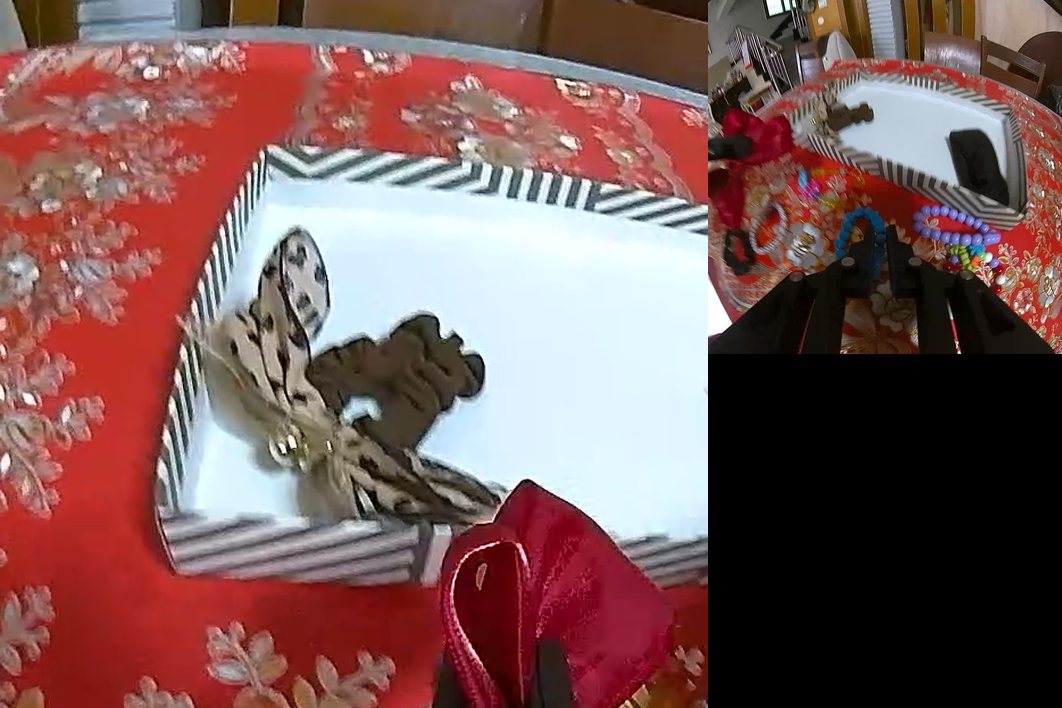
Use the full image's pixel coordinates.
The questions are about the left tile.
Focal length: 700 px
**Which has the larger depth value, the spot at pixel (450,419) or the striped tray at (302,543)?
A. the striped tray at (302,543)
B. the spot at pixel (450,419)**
B

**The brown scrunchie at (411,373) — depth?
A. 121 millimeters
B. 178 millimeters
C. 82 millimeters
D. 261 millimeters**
D

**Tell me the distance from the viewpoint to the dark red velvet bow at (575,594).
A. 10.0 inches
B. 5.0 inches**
B

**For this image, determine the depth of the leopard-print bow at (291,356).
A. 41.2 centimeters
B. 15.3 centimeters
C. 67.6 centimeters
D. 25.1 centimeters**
D

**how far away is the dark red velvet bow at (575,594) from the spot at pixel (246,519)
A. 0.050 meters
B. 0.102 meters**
B

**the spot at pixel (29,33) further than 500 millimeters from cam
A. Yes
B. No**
A

